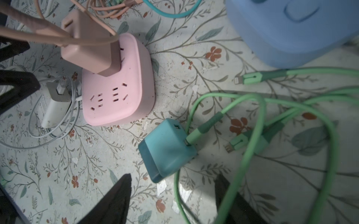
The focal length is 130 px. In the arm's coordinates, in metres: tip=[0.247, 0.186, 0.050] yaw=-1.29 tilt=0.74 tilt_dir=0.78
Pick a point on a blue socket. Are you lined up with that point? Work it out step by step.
Blue socket: pixel (291, 29)
Spot straight below the gripper: (187, 166)
Offset right in the image: about 0.085 m
Offset up in the image: about 0.097 m
Image right, in the arm's axes = (cos(yaw), sin(yaw)) = (cos(-1.29), sin(-1.29)) = (0.277, -0.961)
Image up, in the arm's axes = (-sin(yaw), cos(yaw)) = (0.961, 0.277)
Move = offset right * image right + offset up * image up = 0.085 * (0.277, -0.961) + 0.097 * (0.961, 0.277) = (0.117, -0.055) m
Goal = tip + move = (0.247, 0.186) + (0.117, -0.055) = (0.364, 0.131) m
Distance to move = sqrt(0.117^2 + (-0.055)^2) = 0.129 m
Lined up (within 0.02 m)? 0.129 >= 0.02, so no
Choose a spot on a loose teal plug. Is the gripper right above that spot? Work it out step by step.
Loose teal plug: pixel (169, 149)
Spot straight below the gripper: (187, 166)
Offset right in the image: about -0.007 m
Offset up in the image: about 0.020 m
Image right, in the arm's axes = (cos(yaw), sin(yaw)) = (cos(-1.29), sin(-1.29)) = (0.277, -0.961)
Image up, in the arm's axes = (-sin(yaw), cos(yaw)) = (0.961, 0.277)
Move = offset right * image right + offset up * image up = -0.007 * (0.277, -0.961) + 0.020 * (0.961, 0.277) = (0.017, 0.012) m
Goal = tip + move = (0.247, 0.186) + (0.017, 0.012) = (0.264, 0.198) m
Distance to move = sqrt(0.017^2 + 0.012^2) = 0.021 m
Lined up (within 0.02 m)? 0.021 >= 0.02, so no
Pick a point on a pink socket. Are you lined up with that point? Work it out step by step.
Pink socket: pixel (118, 104)
Spot straight below the gripper: (187, 166)
Offset right in the image: about -0.069 m
Offset up in the image: about 0.061 m
Image right, in the arm's axes = (cos(yaw), sin(yaw)) = (cos(-1.29), sin(-1.29)) = (0.277, -0.961)
Image up, in the arm's axes = (-sin(yaw), cos(yaw)) = (0.961, 0.277)
Move = offset right * image right + offset up * image up = -0.069 * (0.277, -0.961) + 0.061 * (0.961, 0.277) = (0.040, 0.083) m
Goal = tip + move = (0.247, 0.186) + (0.040, 0.083) = (0.287, 0.269) m
Distance to move = sqrt(0.040^2 + 0.083^2) = 0.092 m
Lined up (within 0.02 m)? 0.092 >= 0.02, so no
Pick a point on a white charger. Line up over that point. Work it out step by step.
White charger: pixel (56, 104)
Spot straight below the gripper: (187, 166)
Offset right in the image: about -0.204 m
Offset up in the image: about 0.075 m
Image right, in the arm's axes = (cos(yaw), sin(yaw)) = (cos(-1.29), sin(-1.29)) = (0.277, -0.961)
Image up, in the arm's axes = (-sin(yaw), cos(yaw)) = (0.961, 0.277)
Move = offset right * image right + offset up * image up = -0.204 * (0.277, -0.961) + 0.075 * (0.961, 0.277) = (0.016, 0.217) m
Goal = tip + move = (0.247, 0.186) + (0.016, 0.217) = (0.263, 0.403) m
Distance to move = sqrt(0.016^2 + 0.217^2) = 0.218 m
Lined up before moving (within 0.02 m)? 0.218 >= 0.02, so no
